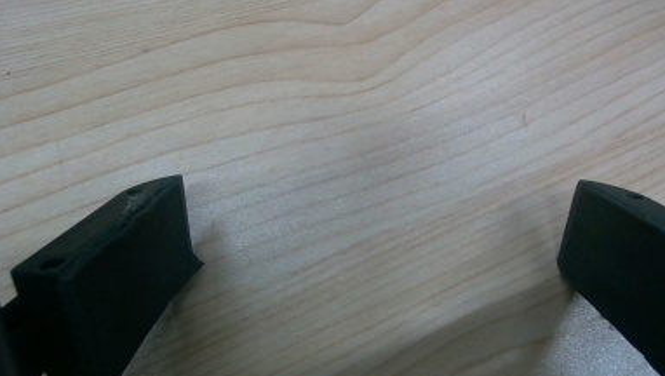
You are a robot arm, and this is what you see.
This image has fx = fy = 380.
### Which is nearer to the camera, would you say: the point at <439, 171> or the point at <136, 4>?
point at <439, 171>

### Which is nearer to the camera, would you say: the point at <201, 154> or the point at <599, 228>?
point at <599, 228>

### how far away is the point at <535, 188> from the camera in this shot
[centimeters] Number only.
10.4

